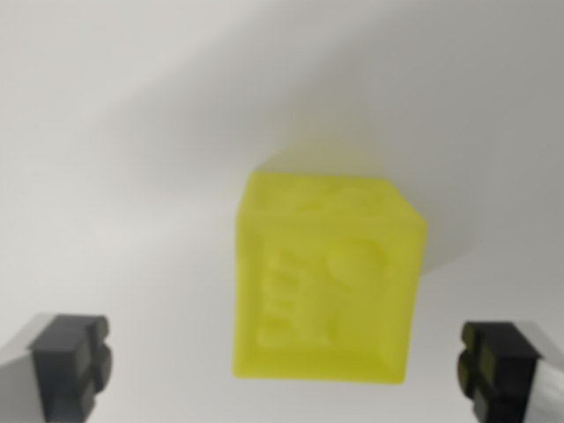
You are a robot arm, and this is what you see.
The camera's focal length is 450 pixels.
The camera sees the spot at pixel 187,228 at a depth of 18.0 cm.
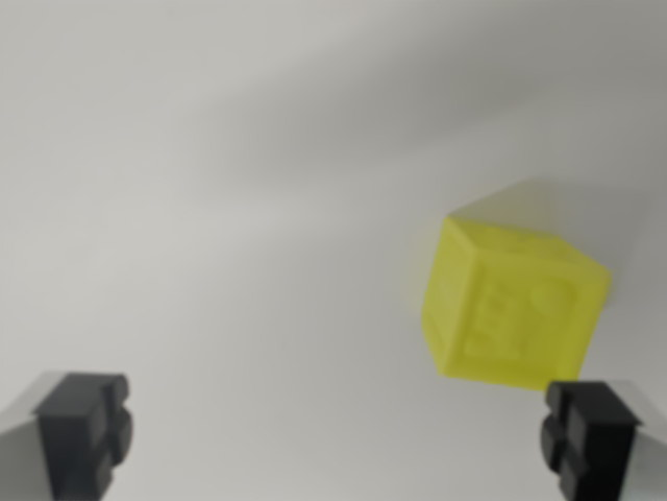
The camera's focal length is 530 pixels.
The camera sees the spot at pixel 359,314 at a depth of 26.2 cm.
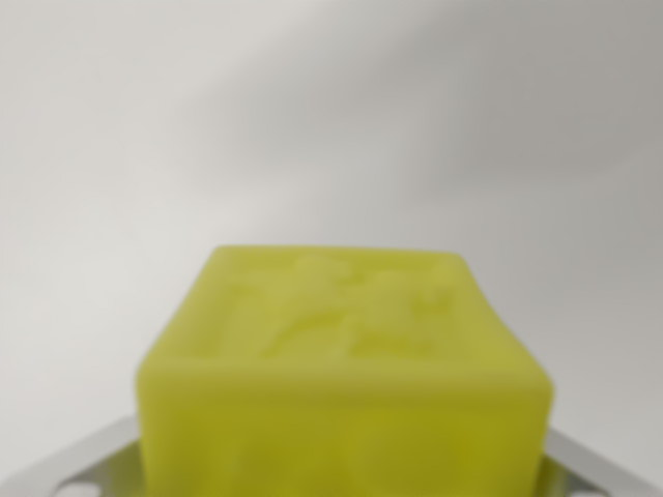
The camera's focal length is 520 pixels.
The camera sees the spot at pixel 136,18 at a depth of 20.4 cm.
